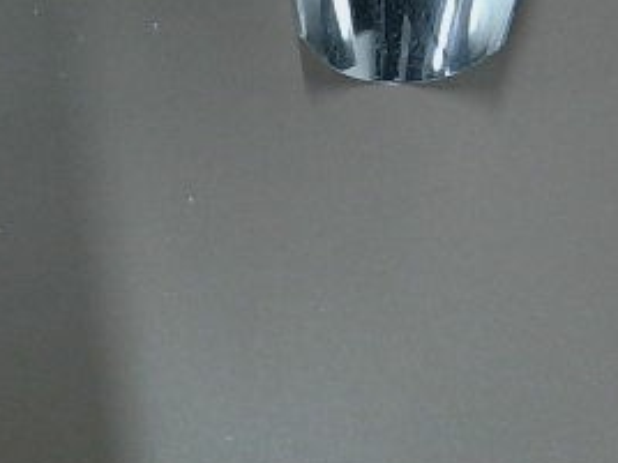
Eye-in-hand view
Quick check: how far is the spot at (x=231, y=282) from the spot at (x=478, y=351) (cm)?
around 9.1 cm

Is the spot at (x=478, y=351) nearer than 70 cm to the camera or not?
yes

Please tell me the depth of the spot at (x=579, y=268) as seen from the camera. (in cm)
around 38.6 cm

Can you tell how far the spot at (x=231, y=282) is from the camera (cm)?
around 38.3 cm

The spot at (x=102, y=160) — depth (cm)?
around 37.8 cm

How far off is the spot at (x=335, y=33) from the spot at (x=102, y=160) (cm)?
around 9.4 cm

depth of the spot at (x=533, y=155)
(in cm)
around 38.2 cm

